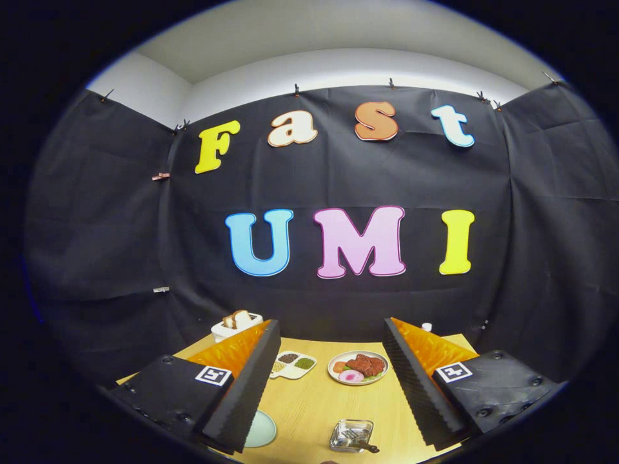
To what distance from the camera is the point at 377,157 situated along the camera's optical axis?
0.809 meters

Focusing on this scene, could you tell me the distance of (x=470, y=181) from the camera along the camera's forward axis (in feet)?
2.343

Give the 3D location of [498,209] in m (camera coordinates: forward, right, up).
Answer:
(0.678, 0.862, 0.134)

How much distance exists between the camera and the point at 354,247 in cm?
81.7

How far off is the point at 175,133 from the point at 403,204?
1.528 metres

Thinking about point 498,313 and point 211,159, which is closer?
point 498,313

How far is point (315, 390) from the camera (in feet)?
1.500

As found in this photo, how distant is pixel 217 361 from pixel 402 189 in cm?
86.3

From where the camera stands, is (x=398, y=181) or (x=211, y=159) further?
(x=211, y=159)

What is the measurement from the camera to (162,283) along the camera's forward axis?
3.214 ft

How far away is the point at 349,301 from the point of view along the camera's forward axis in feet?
2.695

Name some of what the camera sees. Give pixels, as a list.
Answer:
- pale plate (261, 430)
- counter (314, 406)
- wire cutlery holder (351, 434)

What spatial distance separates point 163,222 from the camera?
102.3cm

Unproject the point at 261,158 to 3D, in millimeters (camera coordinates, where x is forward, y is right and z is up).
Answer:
(921, -232, 396)

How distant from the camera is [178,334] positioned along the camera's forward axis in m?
0.948

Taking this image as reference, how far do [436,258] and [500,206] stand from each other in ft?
1.492

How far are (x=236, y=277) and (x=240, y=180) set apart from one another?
1.713 ft
